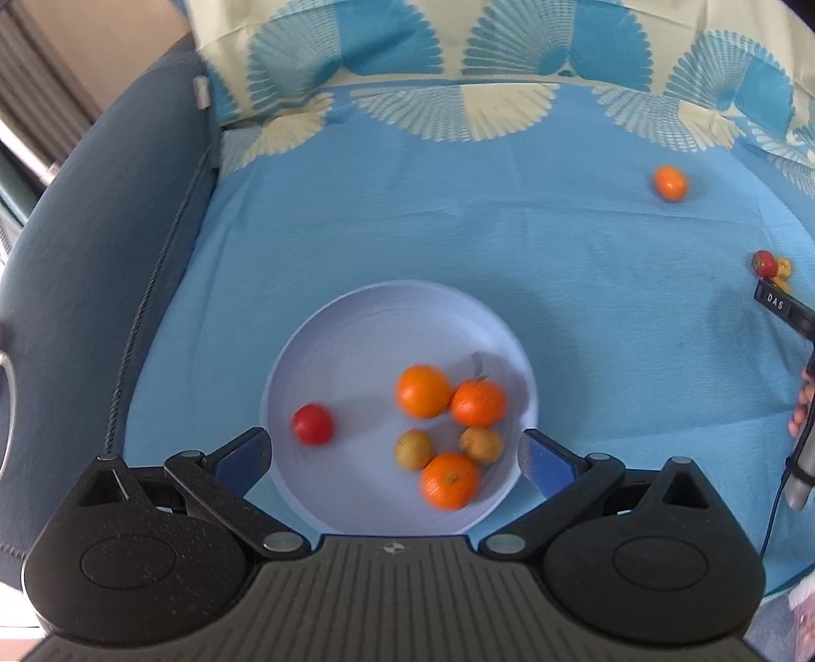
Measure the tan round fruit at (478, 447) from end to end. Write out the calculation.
Real size ≈ 2.3 cm
Edges: (471, 459), (490, 429)
Apparent size = √((490 − 471)² + (459 − 429)²) = 36 px
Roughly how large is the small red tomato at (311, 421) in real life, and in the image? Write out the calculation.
Real size ≈ 3.1 cm
Edges: (303, 405), (322, 443)
Apparent size = √((322 − 303)² + (443 − 405)²) = 42 px
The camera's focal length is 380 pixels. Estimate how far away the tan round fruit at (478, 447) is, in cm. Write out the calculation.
Distance = focal length × real size / apparent size = 380 × 2.3 / 36 = 24.3 cm
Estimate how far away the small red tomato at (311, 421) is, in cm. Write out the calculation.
Distance = focal length × real size / apparent size = 380 × 3.1 / 42 = 28.0 cm
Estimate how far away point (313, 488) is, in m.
0.25
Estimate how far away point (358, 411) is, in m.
0.28
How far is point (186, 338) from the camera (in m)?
0.33
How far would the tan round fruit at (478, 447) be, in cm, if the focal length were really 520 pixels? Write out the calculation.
Distance = focal length × real size / apparent size = 520 × 2.3 / 36 = 33.2 cm
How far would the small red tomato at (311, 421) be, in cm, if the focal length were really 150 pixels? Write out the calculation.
Distance = focal length × real size / apparent size = 150 × 3.1 / 42 = 11.1 cm
